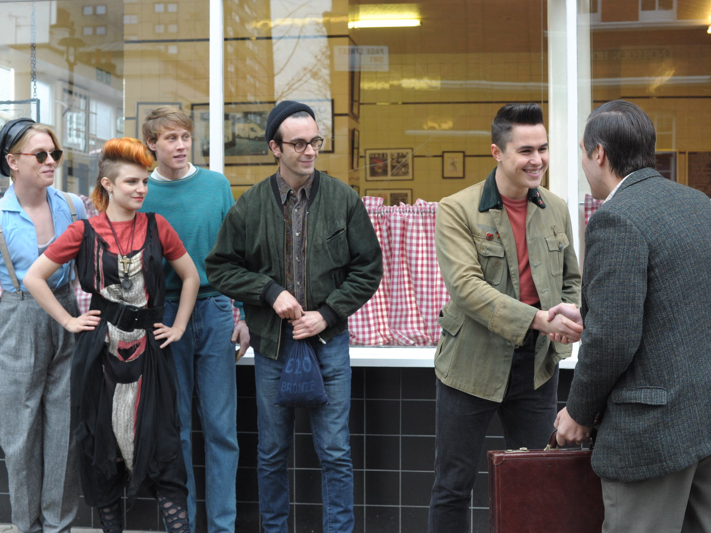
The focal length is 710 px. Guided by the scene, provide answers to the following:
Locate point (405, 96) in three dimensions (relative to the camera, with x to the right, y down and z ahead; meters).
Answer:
(0.35, -1.16, 4.86)

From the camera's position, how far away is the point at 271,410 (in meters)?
3.17

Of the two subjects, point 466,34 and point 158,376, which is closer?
point 158,376

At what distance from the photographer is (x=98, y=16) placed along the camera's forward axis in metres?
5.01

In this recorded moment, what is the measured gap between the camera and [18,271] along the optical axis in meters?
3.43

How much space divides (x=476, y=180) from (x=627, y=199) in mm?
2731

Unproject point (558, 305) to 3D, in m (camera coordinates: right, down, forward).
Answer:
(0.72, 0.14, 2.51)

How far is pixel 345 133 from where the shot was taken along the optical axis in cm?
481

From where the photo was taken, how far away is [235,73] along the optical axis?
4.63 metres

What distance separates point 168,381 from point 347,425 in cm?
82

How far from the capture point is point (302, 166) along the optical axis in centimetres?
307

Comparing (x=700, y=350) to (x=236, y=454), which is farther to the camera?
(x=236, y=454)

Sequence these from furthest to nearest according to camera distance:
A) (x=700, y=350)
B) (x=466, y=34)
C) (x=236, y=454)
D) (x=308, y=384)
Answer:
(x=466, y=34) > (x=236, y=454) > (x=308, y=384) > (x=700, y=350)

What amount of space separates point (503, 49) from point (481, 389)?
2.68m

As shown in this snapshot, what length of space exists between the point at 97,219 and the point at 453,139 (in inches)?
97.1

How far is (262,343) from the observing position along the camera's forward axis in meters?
3.14

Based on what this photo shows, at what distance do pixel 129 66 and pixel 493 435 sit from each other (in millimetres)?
3488

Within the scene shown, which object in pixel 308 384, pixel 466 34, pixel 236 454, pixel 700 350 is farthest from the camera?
pixel 466 34

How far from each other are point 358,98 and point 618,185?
302 cm

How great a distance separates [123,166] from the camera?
3139mm

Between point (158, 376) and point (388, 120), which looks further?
point (388, 120)

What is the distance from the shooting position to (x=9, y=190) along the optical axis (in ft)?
11.6

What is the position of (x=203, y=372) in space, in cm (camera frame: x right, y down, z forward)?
(-75, 52, 352)
